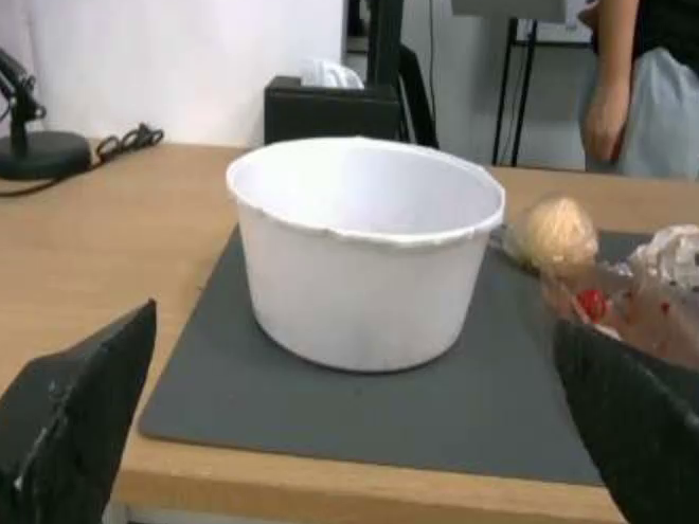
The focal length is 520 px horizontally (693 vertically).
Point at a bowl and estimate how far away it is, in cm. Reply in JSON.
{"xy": [363, 253], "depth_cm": 34.0}
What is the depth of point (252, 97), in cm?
89.0
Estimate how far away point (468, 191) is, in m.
0.463
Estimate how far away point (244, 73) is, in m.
0.878
